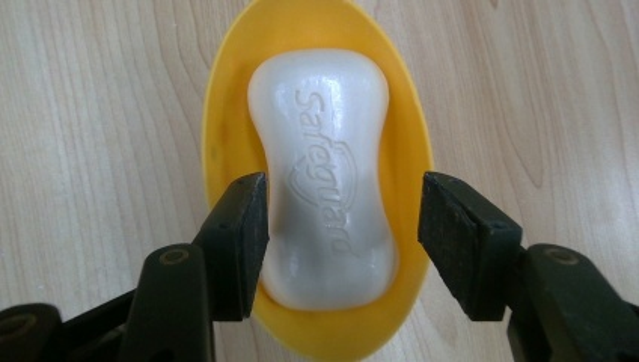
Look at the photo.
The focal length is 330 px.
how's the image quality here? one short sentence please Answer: it's fairly clear and evenly lit, though a bit soft.
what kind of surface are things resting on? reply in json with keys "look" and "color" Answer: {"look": "wood grain", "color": "light brown"}
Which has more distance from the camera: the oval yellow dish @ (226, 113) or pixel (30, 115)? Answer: Pixel (30, 115).
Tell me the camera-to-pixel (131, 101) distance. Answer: 15.6 centimeters.
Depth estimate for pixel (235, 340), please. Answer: 15.7 centimeters.
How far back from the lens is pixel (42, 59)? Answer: 15.5 centimeters.
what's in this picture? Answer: a white bar of safeguard soap sits in a yellow oval dish on a wooden-looking surface, with black gripper fingers on either side.
